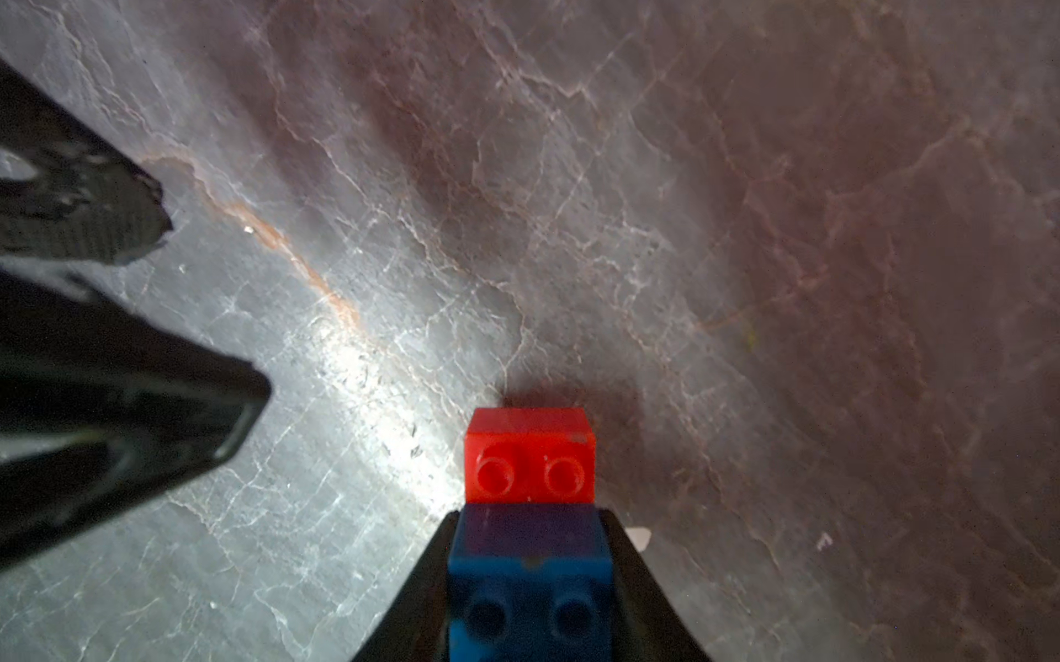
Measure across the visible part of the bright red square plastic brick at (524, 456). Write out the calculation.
Actual size ≈ 3.2 cm
Endpoints: (464, 456), (595, 456)
Size in pixels = 595 - 464 = 131 px
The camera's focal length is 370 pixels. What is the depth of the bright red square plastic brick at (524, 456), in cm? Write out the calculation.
Depth = focal length * actual size / size in pixels = 370 * 3.2 / 131 = 9.0 cm
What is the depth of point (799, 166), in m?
0.112
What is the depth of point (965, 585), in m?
0.119
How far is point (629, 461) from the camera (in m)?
0.119
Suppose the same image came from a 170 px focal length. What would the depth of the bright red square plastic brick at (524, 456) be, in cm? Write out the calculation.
Depth = focal length * actual size / size in pixels = 170 * 3.2 / 131 = 4.2 cm
